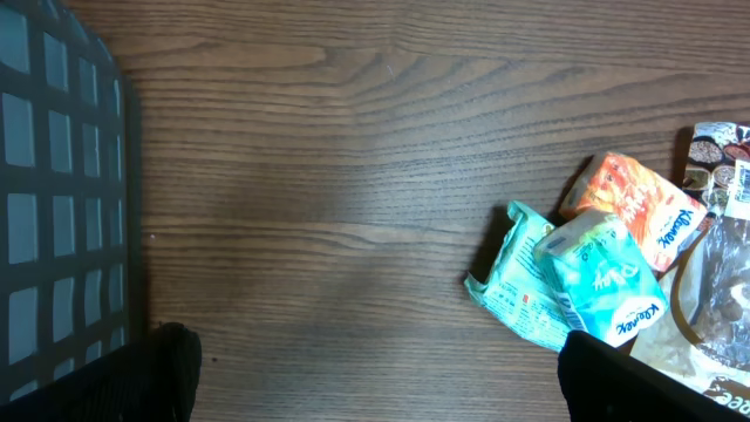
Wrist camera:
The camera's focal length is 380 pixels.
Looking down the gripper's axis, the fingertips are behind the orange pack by 162 mm.
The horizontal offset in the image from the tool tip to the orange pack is 163 mm right.
